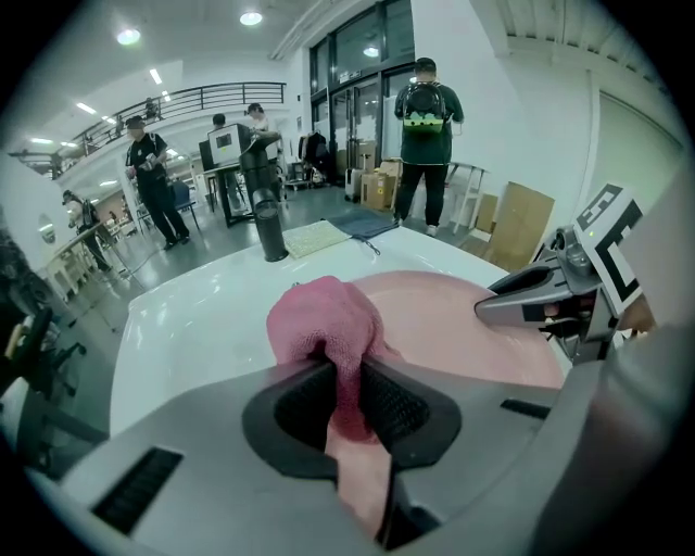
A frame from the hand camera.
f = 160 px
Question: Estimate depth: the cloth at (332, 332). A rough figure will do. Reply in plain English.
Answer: The distance between the lens and the cloth at (332, 332) is 10 cm.

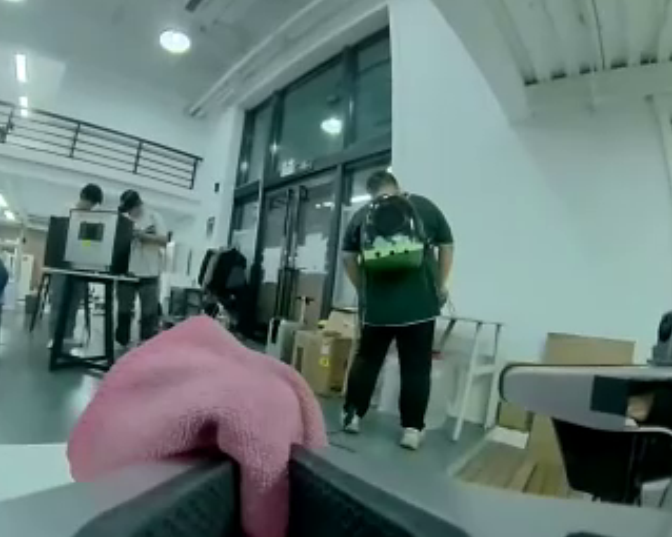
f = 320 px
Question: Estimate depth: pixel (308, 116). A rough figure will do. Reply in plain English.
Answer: The distance between the lens and pixel (308, 116) is 450 cm.

